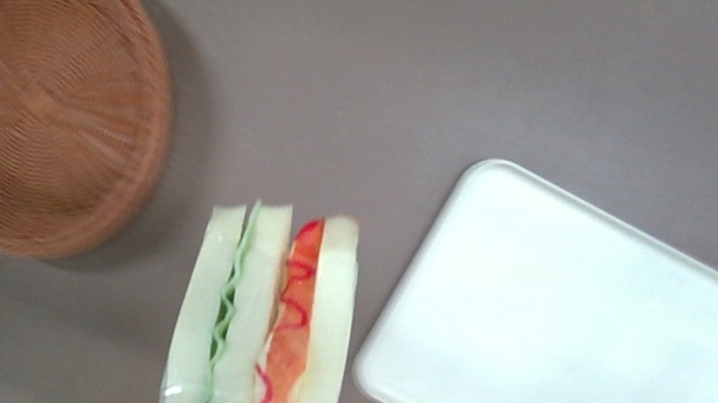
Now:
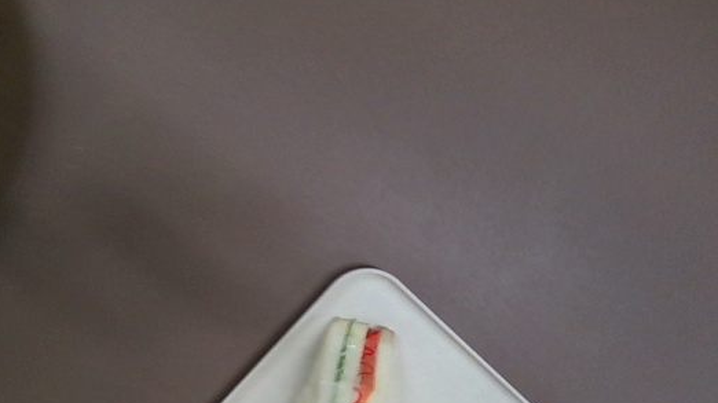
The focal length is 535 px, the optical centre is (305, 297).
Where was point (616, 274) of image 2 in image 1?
[704, 109]
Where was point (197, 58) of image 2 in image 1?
[322, 42]
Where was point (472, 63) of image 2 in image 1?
out of view
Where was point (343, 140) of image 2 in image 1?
[445, 69]
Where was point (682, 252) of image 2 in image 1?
out of view
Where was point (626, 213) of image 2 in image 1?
[701, 56]
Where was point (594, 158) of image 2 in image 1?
[659, 19]
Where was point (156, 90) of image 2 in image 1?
[298, 74]
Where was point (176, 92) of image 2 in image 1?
[313, 71]
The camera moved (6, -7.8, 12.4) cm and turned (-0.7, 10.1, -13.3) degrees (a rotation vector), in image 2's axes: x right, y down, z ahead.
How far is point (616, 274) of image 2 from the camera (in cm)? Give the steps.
Same point in image 1: (704, 109)
Lens distortion: small
With the camera's turn undone = (704, 109) rotated by (0.7, -10.1, 13.3) degrees = (603, 199)
Shift in y = 199 − 274 = -75 px
Pixels from centre = 199 − 297 = -98 px
Depth = (focal length × move down − pixels from centre × move ahead) / shift = (535 × (-7.8) − (-98) × 12.4) / (-75) = (-4173 − (-1215.2)) / (-75) = -2957.8 / (-75) = 39.4 cm
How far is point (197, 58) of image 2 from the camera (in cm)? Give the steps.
Same point in image 1: (322, 42)
Lens distortion: small
With the camera's turn undone = (322, 42) rotated by (0.7, -10.1, 13.3) degrees = (288, 34)
Shift in x = 288 − 197 = 91 px
Pixels from centre = 288 − 305 = -17 px
Depth = (focal length × move right − pixels from centre × move ahead) / shift = (535 × 6 − (-17) × 12.4) / 91 = (3210 − (-210.8)) / 91 = 3420.8 / 91 = 37.6 cm
